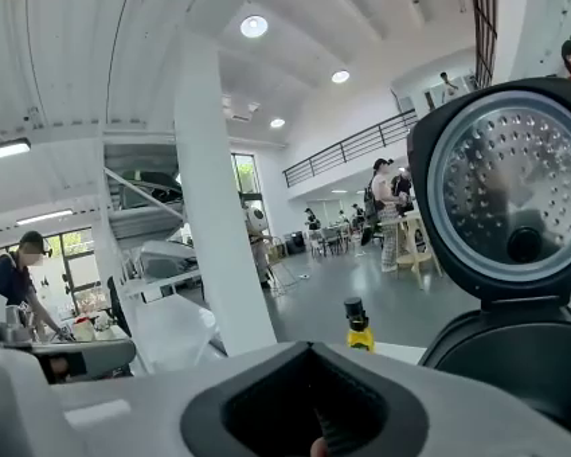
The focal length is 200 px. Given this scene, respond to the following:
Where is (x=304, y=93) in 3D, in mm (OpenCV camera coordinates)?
(519, -4467, 6058)

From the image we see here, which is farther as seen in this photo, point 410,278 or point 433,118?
point 410,278

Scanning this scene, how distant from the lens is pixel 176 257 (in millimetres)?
1144

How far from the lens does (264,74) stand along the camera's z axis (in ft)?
16.092

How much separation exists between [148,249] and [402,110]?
623.8 centimetres

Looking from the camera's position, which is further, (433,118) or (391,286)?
(391,286)

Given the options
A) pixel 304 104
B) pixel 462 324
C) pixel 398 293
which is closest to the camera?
pixel 462 324

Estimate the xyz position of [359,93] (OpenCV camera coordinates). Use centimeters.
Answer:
(207.1, -404.8, 518.2)

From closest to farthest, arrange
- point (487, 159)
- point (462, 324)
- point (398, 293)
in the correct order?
point (487, 159) → point (462, 324) → point (398, 293)

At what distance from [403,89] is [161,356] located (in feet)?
22.785

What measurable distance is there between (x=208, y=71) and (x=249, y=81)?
501.3 cm

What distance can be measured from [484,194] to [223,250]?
1.065 metres

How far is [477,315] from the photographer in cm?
18.9

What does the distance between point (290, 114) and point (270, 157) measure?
1710 mm

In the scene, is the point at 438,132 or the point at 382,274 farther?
the point at 382,274

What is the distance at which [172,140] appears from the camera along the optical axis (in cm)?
120.4

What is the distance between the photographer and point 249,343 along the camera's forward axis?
3.442 ft

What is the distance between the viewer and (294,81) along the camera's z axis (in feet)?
17.793

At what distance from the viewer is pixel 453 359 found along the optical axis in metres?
0.149

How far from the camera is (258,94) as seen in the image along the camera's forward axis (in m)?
5.721

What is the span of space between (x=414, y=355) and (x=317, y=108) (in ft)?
23.698

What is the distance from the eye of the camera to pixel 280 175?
23.713 feet

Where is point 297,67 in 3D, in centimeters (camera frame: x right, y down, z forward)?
(22.2, -452.0, 492.9)
